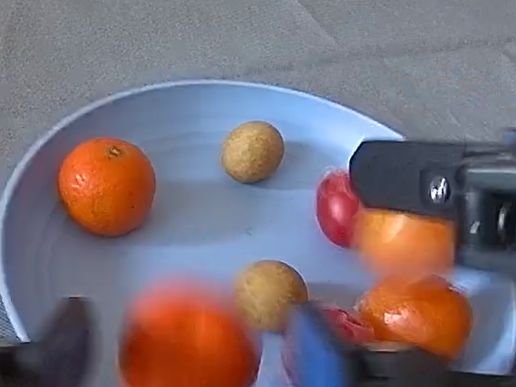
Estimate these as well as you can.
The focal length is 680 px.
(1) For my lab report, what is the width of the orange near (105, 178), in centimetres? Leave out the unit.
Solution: 3.8
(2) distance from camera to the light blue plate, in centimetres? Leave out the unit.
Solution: 27.9
